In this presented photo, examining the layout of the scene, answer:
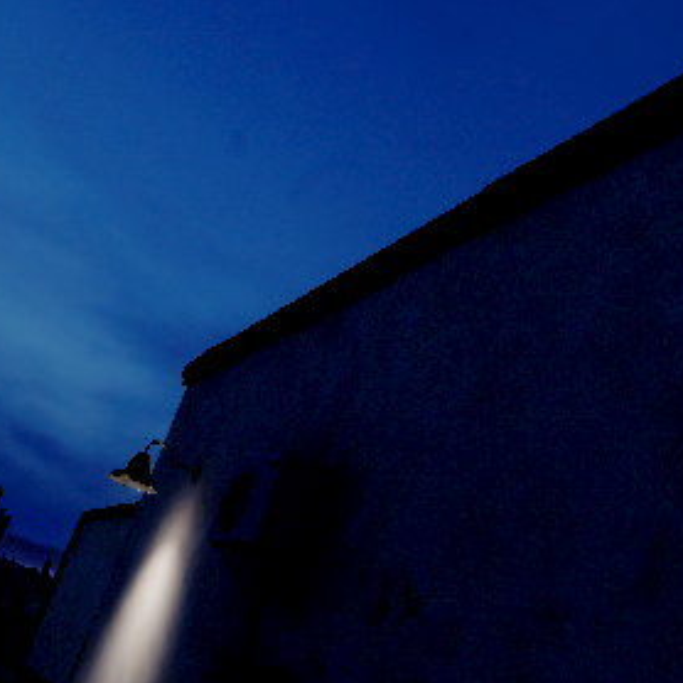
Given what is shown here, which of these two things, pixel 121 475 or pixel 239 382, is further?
pixel 239 382

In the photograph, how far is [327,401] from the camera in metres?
5.49

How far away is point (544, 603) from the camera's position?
2.89 meters

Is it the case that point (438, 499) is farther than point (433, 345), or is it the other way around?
point (433, 345)

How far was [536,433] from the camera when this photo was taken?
3365mm

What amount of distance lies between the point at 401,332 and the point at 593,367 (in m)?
1.87

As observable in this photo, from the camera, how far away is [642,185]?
3.50 meters

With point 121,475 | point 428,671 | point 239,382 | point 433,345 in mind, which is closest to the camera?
point 428,671

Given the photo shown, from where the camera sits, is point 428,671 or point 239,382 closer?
point 428,671

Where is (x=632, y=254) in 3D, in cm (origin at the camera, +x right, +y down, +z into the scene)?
(128, -38, 334)

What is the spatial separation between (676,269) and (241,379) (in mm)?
5004

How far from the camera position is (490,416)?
3727mm

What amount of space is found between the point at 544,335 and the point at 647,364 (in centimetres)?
72

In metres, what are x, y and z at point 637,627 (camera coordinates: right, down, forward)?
(0.97, 0.93, 2.48)

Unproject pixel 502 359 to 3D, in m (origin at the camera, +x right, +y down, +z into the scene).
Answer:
(0.81, 0.10, 3.85)

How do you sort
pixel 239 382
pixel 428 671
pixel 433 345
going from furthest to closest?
pixel 239 382, pixel 433 345, pixel 428 671

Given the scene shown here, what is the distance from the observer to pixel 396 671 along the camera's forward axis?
11.4 ft

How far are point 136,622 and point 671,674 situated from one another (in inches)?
220

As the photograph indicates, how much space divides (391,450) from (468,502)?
0.89 meters

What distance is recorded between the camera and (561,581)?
9.38 feet

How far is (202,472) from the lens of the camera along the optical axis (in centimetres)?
723

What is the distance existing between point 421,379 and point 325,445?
1.03 m

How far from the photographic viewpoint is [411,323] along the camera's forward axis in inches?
193
